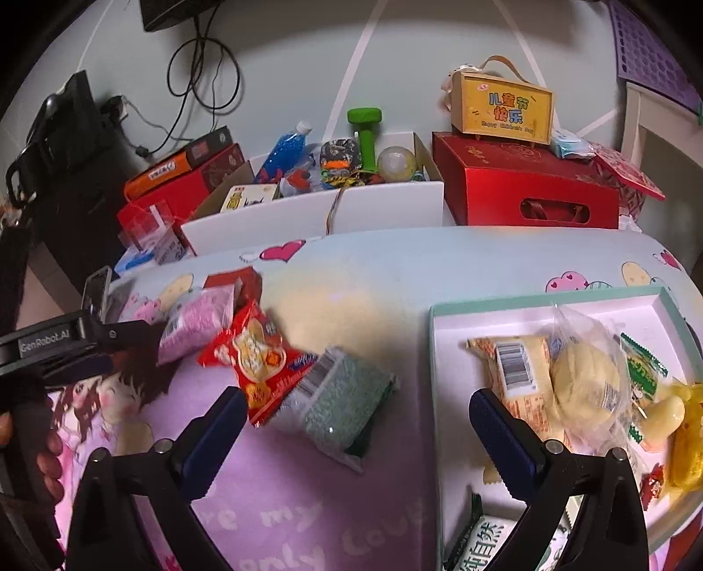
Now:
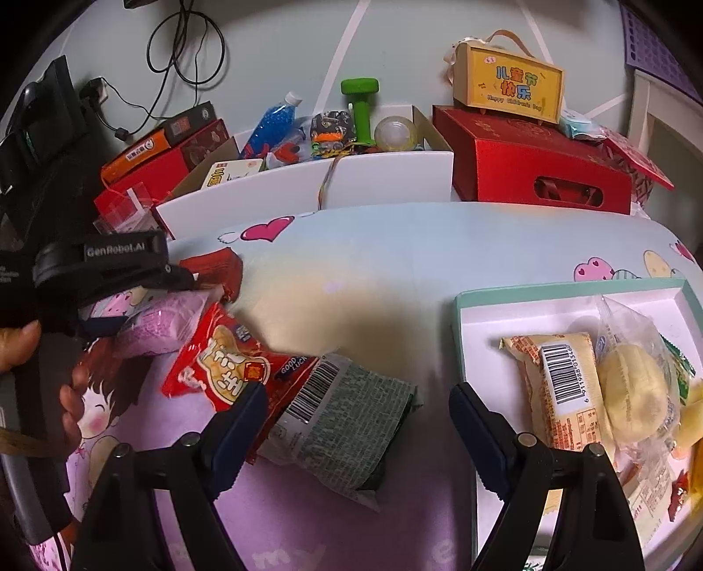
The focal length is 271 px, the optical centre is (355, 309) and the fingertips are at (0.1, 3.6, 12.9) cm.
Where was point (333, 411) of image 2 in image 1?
[331, 390]
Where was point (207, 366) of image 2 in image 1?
[239, 348]
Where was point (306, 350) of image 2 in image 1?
[314, 348]
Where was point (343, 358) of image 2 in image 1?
[340, 351]
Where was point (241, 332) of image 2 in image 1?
[269, 326]
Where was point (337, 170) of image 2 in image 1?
[342, 200]
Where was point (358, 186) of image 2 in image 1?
[361, 213]
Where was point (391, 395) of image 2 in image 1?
[374, 380]
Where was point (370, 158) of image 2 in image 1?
[371, 190]
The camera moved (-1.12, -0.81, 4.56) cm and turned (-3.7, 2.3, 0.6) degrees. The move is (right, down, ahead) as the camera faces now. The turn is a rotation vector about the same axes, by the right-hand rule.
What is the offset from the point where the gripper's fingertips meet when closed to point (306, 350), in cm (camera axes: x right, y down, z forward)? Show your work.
Same point in image 1: (314, 348)
Lens distortion: small
With the camera's turn undone = (314, 348) rotated by (3.7, -2.3, -0.6) degrees = (303, 331)
Shift in y = 331 - 350 = -19 px
Pixels from centre = 331 - 309 = 22 px
Depth = (focal length * move down - pixels from centre * move ahead) / shift = (271 * (-0.81) - 22 * 4.56) / (-19) = (-219.51 - 100.32) / (-19) = -319.83 / (-19) = 16.8 cm
Right of the camera = (x - centre x) * depth / focal length = (306 - 355) * 16.8 / 271 = -3.0 cm
Down from the camera = (y - centre y) * depth / focal length = (350 - 309) * 16.8 / 271 = 2.5 cm
From the fingertips = (right, down, depth) - fingertips = (-3.0, 2.5, 16.8) - (0.1, 3.6, 12.9) = (-3.1, -1.1, 3.9) cm
Between the fingers? no
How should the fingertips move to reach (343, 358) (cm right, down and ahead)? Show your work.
Same point in image 1: (340, 351)
Lens distortion: small
With the camera's turn undone = (340, 351) rotated by (3.7, -2.3, -0.6) degrees = (330, 334)
Shift in y = 334 - 358 = -24 px
Pixels from centre = 334 - 309 = 25 px
Depth = (focal length * move down - pixels from centre * move ahead) / shift = (271 * (-0.81) - 25 * 4.56) / (-24) = (-219.51 - 114) / (-24) = -333.51 / (-24) = 13.9 cm
Right of the camera = (x - centre x) * depth / focal length = (343 - 355) * 13.9 / 271 = -0.6 cm
Down from the camera = (y - centre y) * depth / focal length = (358 - 309) * 13.9 / 271 = 2.5 cm
From the fingertips = (right, down, depth) - fingertips = (-0.6, 2.5, 13.9) - (0.1, 3.6, 12.9) = (-0.7, -1.1, 1.0) cm
Between the fingers? maybe
